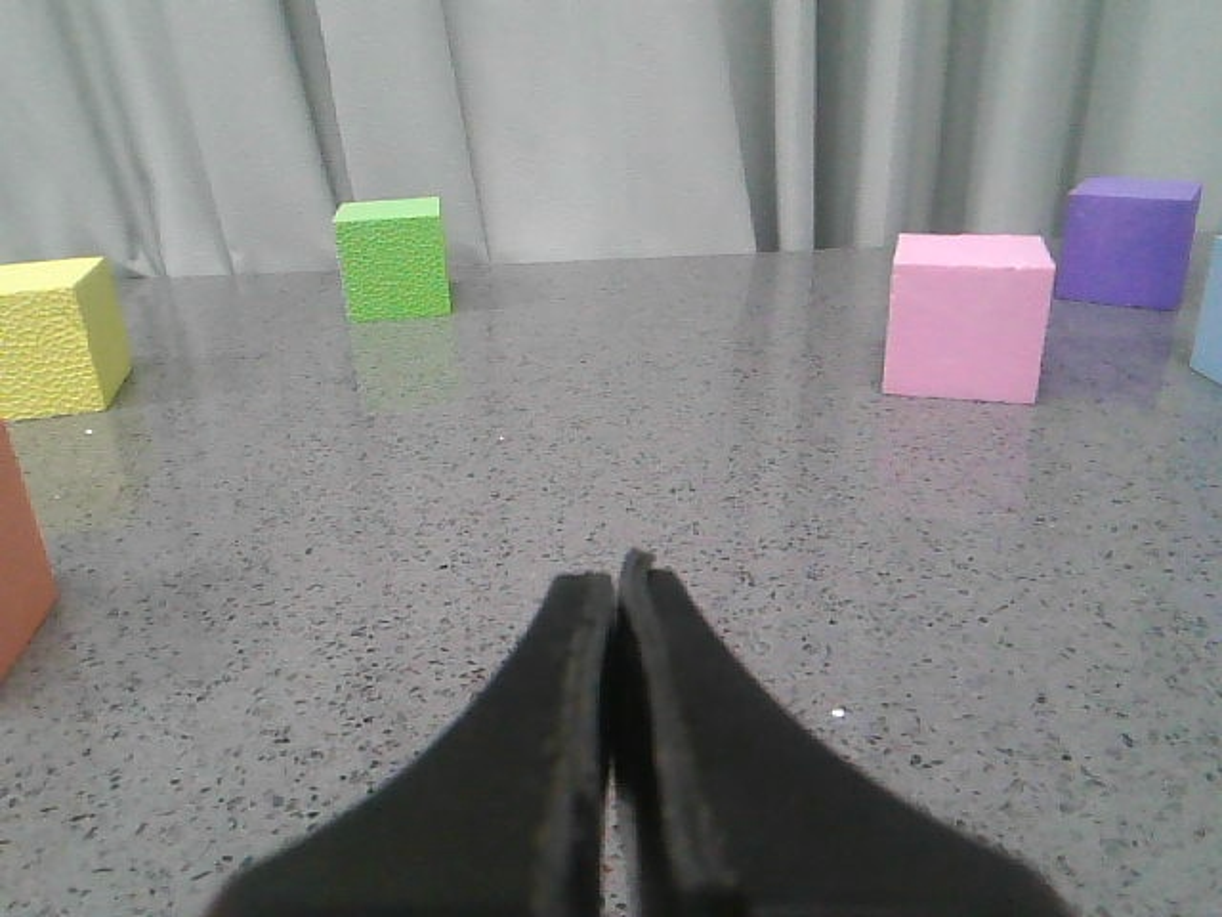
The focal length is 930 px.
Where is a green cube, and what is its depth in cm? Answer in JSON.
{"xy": [396, 258], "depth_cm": 54.7}
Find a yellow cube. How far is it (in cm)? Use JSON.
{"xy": [58, 339], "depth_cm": 42.4}
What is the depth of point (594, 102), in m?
0.65
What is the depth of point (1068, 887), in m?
0.18
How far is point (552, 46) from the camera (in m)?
0.64
